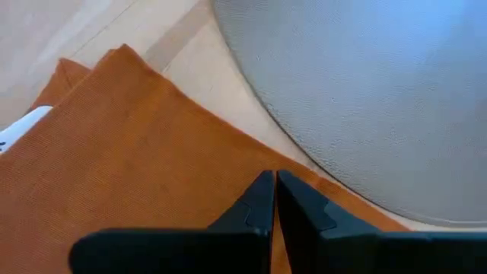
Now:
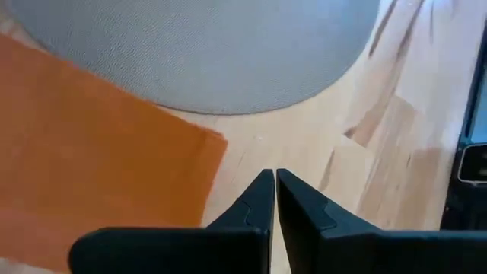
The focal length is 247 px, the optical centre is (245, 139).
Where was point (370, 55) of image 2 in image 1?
out of view
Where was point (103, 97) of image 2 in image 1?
hidden
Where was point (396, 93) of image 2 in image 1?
out of view
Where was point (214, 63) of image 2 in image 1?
[381, 149]
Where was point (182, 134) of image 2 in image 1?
hidden
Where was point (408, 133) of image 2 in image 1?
out of view
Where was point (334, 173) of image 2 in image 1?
out of view
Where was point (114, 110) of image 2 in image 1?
hidden
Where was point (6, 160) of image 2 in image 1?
out of view
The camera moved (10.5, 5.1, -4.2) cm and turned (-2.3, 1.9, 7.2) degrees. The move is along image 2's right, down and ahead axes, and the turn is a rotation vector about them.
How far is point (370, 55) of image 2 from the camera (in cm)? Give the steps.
Same point in image 1: out of view, so can't triangulate
Estimated depth ~ 24.6 cm
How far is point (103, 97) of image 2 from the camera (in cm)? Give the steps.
Same point in image 1: hidden, so can't triangulate
Estimated depth ~ 15.6 cm
